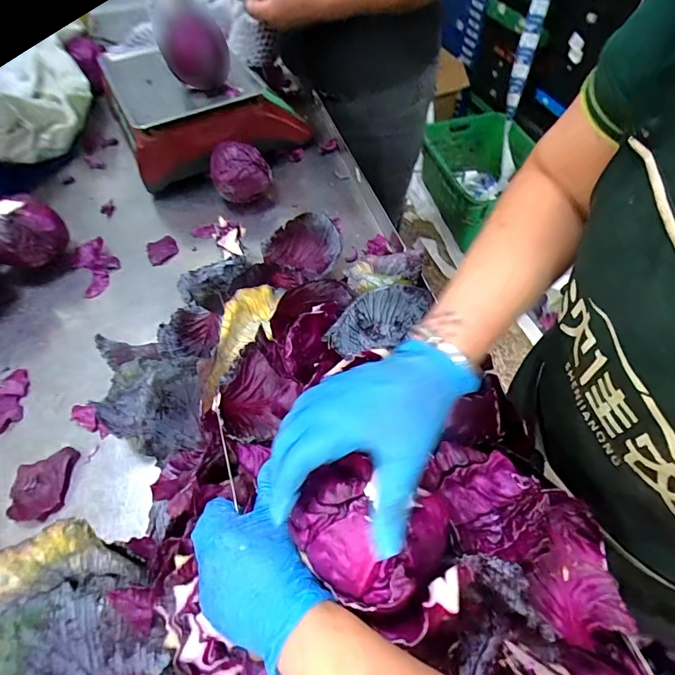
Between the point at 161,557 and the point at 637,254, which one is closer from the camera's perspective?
the point at 637,254

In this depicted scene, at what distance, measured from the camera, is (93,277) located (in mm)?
635

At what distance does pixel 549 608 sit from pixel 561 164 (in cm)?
35.3

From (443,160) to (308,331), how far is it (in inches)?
69.74

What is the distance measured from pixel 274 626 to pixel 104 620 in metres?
0.191

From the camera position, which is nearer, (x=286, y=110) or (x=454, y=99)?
(x=286, y=110)

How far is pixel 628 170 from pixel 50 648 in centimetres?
54.5

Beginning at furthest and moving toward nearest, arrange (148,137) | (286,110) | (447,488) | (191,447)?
(286,110)
(148,137)
(191,447)
(447,488)

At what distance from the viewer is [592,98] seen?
0.925 ft

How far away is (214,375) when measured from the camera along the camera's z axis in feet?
1.455

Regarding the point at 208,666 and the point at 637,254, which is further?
the point at 208,666

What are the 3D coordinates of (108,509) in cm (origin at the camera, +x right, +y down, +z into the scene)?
(-25.1, 18.9, 45.1)

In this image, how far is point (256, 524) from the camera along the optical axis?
12.63 inches

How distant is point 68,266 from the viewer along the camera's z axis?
0.653m

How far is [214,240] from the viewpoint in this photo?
2.147 ft

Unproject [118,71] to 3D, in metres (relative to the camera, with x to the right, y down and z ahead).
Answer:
(-0.399, -0.484, 0.748)

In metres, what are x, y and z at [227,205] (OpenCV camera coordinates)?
(-0.191, -0.231, 0.717)

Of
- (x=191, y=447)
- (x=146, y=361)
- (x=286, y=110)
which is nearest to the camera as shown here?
(x=191, y=447)

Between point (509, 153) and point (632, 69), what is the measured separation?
181.1 centimetres

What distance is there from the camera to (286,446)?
0.943 ft

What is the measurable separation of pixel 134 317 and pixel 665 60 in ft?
2.021

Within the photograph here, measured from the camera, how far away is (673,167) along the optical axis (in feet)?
0.708

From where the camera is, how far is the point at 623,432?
281mm
